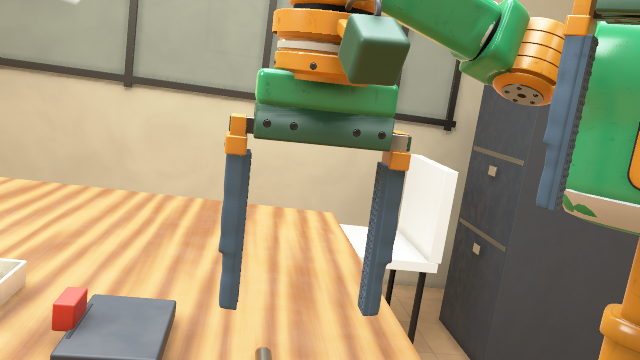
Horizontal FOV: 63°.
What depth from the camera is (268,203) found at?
284.9cm

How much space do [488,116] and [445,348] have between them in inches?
41.54

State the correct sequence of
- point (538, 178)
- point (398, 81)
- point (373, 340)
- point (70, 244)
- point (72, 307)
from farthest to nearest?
point (398, 81), point (538, 178), point (70, 244), point (373, 340), point (72, 307)

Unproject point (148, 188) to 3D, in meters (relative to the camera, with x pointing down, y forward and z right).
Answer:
(0.045, 2.750, -0.900)

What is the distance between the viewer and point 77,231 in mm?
830

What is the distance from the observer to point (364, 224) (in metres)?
2.945

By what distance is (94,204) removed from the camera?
993 mm

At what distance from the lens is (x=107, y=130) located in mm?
2667

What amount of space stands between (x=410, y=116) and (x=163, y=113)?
4.272 feet

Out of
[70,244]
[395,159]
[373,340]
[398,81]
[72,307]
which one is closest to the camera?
[395,159]

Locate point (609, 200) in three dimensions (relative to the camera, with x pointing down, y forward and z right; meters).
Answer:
(0.018, 0.465, 0.257)

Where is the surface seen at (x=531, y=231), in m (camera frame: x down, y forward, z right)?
(0.202, 2.057, 0.831)

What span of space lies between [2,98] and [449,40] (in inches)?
105.46

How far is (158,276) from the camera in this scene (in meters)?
0.701

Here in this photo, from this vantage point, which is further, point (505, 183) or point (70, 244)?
point (505, 183)

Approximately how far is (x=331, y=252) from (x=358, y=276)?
109 millimetres

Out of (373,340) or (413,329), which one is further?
(413,329)

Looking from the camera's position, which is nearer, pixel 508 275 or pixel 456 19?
pixel 456 19

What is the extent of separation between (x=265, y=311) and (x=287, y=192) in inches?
87.16

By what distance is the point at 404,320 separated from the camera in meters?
2.565

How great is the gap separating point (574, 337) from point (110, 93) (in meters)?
2.420

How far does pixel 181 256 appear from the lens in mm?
787

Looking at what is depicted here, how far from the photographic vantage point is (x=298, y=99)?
29.5 cm
